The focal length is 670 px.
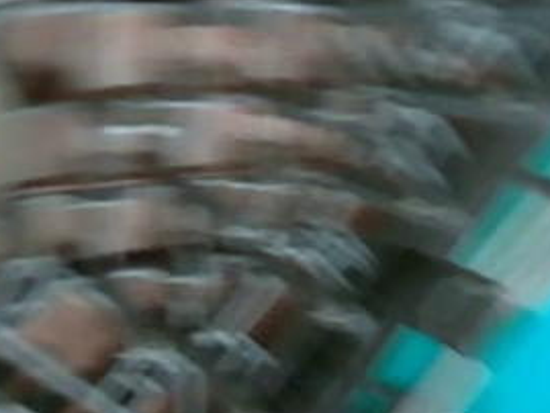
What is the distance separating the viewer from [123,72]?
0.264 meters

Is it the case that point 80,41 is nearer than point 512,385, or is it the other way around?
point 80,41

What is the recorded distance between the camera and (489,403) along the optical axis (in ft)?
1.392

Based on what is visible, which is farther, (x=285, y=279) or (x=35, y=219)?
(x=285, y=279)

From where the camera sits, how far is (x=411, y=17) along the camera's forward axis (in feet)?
1.027

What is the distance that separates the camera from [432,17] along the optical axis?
1.044 ft

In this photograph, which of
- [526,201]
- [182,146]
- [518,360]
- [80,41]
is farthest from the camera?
[518,360]

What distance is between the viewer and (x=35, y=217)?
10.35 inches

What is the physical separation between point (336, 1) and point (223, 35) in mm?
53

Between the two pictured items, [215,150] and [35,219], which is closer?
[35,219]

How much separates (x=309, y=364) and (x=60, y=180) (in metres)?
0.153

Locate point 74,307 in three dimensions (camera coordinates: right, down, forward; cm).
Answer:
(-8.7, 4.4, 28.1)

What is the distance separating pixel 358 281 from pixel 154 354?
108 millimetres

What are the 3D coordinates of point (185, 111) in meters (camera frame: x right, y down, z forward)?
(-0.039, -0.040, 0.282)

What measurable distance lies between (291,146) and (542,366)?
0.246 meters

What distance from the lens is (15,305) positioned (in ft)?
0.883

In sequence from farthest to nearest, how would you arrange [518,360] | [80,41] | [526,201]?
1. [518,360]
2. [526,201]
3. [80,41]

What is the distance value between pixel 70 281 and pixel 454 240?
0.174 metres

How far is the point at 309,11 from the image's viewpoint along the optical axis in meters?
0.291

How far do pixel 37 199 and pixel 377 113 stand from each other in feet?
0.532

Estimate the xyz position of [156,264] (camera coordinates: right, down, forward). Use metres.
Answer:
(-0.053, 0.026, 0.295)

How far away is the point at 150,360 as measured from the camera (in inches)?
12.06

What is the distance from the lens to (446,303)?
0.292 meters
